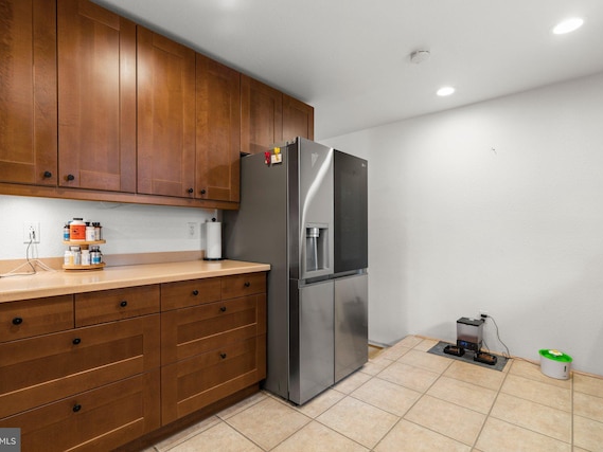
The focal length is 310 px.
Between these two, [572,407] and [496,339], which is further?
[496,339]

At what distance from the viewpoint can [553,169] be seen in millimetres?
2822

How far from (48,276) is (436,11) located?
264cm

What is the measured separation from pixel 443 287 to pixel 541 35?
2.31m

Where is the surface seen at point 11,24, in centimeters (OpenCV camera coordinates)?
(-139, -96, 140)

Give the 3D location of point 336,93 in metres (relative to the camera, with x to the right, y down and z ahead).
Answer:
(0.32, -1.25, 2.92)

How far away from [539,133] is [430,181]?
3.26ft

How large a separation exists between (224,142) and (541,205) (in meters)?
2.82

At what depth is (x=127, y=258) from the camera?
2.10m

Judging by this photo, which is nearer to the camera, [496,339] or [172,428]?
[172,428]

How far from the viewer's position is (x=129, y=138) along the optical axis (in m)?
1.81

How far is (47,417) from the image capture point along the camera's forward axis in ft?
4.14

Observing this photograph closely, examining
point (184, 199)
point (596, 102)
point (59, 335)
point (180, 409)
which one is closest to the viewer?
point (59, 335)

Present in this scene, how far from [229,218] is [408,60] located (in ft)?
6.10

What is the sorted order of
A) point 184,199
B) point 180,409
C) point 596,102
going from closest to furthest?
point 180,409 < point 184,199 < point 596,102

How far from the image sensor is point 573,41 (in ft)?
7.19

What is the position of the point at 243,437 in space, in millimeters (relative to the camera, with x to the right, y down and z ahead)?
(-341, 1225, 1768)

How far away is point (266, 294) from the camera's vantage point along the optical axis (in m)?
2.26

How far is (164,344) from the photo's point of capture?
5.47 ft

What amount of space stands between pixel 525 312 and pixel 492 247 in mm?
644

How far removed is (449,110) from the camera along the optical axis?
3370mm
